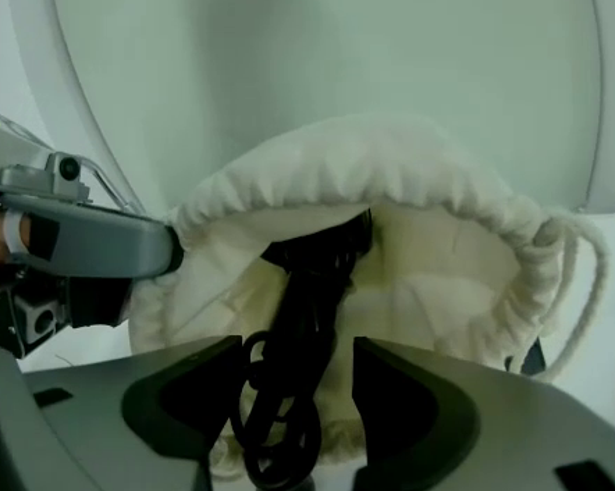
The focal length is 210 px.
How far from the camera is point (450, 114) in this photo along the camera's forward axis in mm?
369

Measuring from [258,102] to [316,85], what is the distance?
134 millimetres

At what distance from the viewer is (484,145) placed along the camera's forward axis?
1.295 feet

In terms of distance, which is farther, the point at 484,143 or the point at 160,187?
the point at 160,187

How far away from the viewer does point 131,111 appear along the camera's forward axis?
1.367 feet

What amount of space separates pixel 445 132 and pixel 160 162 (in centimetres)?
76.0

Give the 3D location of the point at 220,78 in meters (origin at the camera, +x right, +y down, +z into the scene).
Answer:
(-0.194, -0.374, 0.371)

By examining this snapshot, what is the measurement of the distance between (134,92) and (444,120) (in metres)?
0.785

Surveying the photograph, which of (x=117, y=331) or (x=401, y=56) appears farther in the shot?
(x=117, y=331)

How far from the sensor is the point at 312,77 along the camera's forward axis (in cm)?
36.2

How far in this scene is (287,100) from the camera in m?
0.398

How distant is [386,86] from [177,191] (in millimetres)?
629

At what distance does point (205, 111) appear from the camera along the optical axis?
0.422 meters

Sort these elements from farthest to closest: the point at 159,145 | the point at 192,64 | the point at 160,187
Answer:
1. the point at 160,187
2. the point at 159,145
3. the point at 192,64

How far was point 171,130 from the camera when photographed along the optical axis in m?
0.452

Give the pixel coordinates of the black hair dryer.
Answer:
[309, 285]

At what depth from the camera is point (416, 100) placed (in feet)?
1.199

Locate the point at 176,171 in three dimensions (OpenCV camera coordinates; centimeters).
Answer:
(-38.5, -21.4, 53.2)
